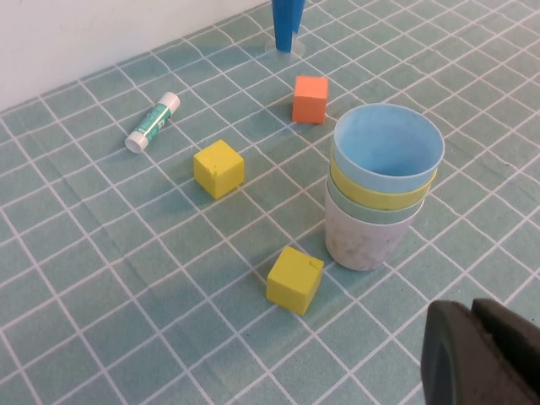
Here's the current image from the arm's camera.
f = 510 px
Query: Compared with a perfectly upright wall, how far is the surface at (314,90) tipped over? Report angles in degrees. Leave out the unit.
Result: 88
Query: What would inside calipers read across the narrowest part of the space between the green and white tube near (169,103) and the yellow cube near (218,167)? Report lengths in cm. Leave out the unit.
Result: 6.7
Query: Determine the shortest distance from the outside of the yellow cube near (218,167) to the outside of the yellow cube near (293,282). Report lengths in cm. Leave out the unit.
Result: 10.0
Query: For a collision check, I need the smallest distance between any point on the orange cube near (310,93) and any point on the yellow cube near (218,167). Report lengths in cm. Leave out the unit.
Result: 10.5
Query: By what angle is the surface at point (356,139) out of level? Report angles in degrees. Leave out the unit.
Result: 72
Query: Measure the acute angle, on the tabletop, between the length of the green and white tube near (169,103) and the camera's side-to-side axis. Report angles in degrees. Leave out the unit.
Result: 66
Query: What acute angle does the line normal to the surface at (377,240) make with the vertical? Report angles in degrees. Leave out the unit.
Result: 82
